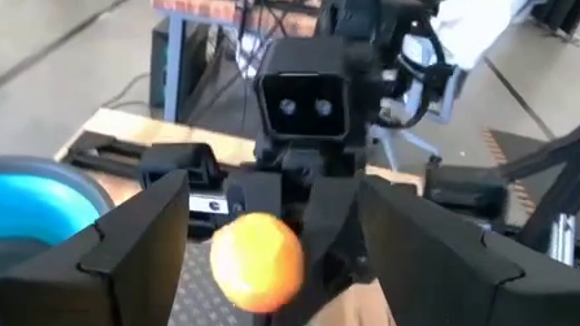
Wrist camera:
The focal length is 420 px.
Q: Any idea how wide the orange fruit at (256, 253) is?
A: Around 0.031 m, I'd say.
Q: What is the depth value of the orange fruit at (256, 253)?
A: 0.138 m or so.
